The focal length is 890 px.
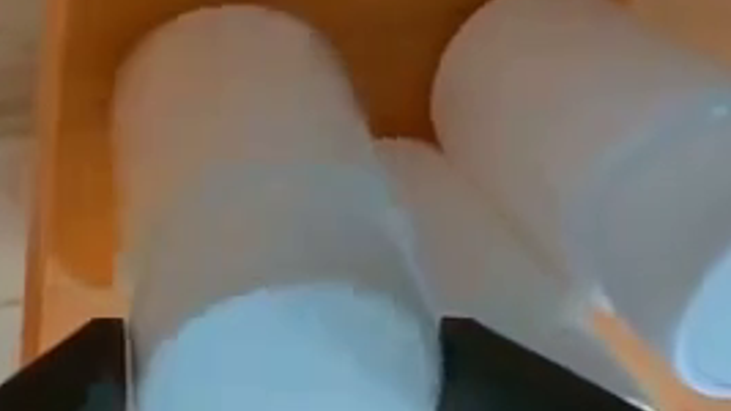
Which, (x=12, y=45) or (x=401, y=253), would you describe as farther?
(x=12, y=45)

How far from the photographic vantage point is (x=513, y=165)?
146mm

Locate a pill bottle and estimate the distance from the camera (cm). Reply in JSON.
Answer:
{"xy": [264, 313], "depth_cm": 9.2}

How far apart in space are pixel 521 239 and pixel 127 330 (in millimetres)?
69

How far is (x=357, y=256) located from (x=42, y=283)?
91mm

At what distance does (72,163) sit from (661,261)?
0.10 metres

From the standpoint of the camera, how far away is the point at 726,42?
198mm

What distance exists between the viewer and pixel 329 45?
0.15 meters

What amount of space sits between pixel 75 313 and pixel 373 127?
0.228ft

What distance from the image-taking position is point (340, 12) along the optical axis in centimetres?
15.9

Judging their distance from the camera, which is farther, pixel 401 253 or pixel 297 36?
pixel 297 36

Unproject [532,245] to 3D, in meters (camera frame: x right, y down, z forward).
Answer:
(0.025, 0.006, 0.144)

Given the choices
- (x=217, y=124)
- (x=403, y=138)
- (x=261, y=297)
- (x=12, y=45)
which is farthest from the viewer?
(x=403, y=138)

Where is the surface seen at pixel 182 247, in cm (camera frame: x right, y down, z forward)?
(-2.1, 0.5, 10.0)

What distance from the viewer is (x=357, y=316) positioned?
0.10 meters

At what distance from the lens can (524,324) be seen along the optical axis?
0.425 ft

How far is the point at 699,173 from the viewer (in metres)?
0.12

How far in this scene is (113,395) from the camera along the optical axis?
8.7 centimetres
